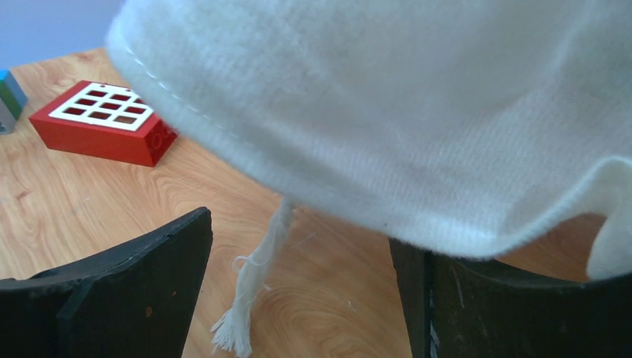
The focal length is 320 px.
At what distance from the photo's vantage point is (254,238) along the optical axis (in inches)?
8.86

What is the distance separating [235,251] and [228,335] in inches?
2.18

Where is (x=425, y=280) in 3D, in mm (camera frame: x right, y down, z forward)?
(35, 32, 98)

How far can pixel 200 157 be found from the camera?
0.279 m

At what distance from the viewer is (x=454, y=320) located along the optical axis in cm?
7.9

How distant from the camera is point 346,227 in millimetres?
239

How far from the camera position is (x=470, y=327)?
71 mm

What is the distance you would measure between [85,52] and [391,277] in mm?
443

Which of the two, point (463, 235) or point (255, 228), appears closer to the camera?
point (463, 235)

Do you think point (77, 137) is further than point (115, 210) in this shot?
Yes

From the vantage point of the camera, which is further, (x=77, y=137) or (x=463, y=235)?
(x=77, y=137)

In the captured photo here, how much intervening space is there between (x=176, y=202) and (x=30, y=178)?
11.7 cm

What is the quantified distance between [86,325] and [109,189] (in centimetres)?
21.0

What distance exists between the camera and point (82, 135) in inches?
9.95

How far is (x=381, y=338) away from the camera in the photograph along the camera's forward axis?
185 mm

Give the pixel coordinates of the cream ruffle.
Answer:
(373,112)

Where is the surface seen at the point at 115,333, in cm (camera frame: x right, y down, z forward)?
(-4.7, 3.7, 7.5)

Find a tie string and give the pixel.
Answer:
(253, 291)

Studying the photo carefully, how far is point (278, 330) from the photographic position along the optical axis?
182 mm
